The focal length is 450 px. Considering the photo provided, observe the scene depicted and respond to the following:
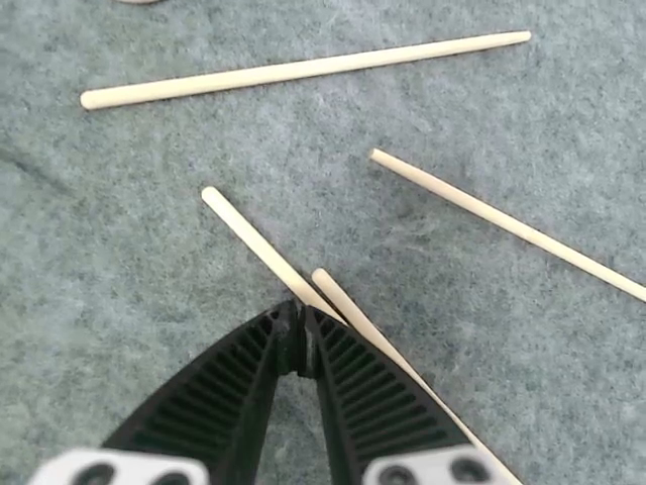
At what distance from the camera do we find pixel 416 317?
172 mm

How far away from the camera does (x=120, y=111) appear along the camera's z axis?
150mm

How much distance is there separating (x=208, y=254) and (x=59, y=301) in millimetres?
44

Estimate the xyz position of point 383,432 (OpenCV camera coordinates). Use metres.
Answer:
(0.009, 0.035, 0.085)

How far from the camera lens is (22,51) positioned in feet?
0.47

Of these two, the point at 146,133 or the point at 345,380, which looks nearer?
the point at 345,380

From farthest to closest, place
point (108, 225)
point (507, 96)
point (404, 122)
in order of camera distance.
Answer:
point (507, 96), point (404, 122), point (108, 225)

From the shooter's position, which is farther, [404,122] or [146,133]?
[404,122]

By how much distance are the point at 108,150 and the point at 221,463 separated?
0.364ft

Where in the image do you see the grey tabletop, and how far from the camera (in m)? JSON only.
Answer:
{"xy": [122, 254], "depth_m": 0.141}

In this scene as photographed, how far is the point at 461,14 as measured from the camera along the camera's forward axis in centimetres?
21.2

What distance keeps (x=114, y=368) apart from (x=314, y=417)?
6.4 cm

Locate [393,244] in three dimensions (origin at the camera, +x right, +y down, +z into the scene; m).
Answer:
(0.023, 0.000, 0.175)

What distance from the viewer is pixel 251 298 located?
0.501 feet

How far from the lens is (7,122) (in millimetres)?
138

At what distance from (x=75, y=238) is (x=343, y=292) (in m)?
0.09

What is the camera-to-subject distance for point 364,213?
174mm

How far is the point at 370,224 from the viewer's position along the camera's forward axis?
0.17m
